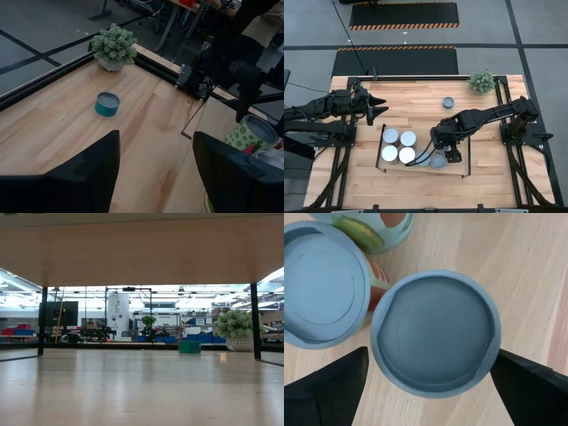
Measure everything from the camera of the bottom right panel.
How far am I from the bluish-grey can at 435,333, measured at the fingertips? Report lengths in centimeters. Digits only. 1.7
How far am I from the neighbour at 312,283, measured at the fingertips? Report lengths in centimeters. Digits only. 7.6
